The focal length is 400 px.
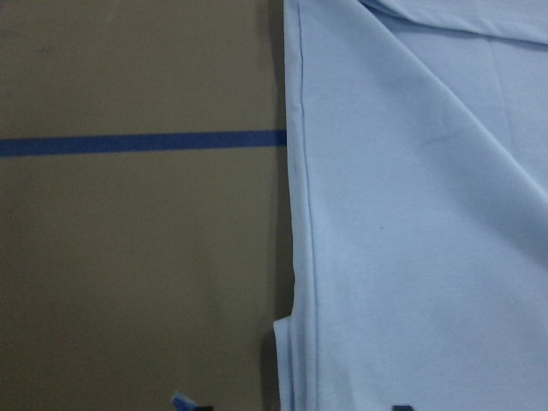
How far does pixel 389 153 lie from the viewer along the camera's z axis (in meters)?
0.23

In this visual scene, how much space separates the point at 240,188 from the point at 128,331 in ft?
0.29

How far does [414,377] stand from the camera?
0.19 metres

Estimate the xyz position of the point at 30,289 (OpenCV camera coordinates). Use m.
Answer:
(-0.113, 0.038, 0.184)

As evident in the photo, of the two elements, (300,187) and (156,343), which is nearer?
(156,343)

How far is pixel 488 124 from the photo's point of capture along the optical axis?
23.8 centimetres

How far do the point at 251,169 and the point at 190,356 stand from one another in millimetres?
98

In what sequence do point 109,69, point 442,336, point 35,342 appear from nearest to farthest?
point 35,342 → point 442,336 → point 109,69

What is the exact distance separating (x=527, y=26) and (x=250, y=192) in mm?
223

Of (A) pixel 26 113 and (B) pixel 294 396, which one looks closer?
(B) pixel 294 396

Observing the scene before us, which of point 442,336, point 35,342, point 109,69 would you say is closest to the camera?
point 35,342

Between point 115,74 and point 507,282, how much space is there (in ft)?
0.79

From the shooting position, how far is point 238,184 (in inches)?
8.30

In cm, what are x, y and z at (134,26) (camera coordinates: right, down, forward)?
(-8.2, -10.7, 23.3)

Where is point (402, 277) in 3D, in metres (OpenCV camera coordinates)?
(0.066, 0.036, 0.204)

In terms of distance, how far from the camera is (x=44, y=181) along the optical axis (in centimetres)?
19.9

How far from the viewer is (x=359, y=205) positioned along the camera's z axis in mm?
213

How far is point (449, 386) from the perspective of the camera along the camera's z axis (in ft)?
0.63

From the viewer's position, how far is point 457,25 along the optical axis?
0.852 feet

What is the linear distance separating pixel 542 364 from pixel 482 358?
33mm

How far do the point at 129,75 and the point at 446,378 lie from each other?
0.23m

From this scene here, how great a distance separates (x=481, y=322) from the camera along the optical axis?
202 mm
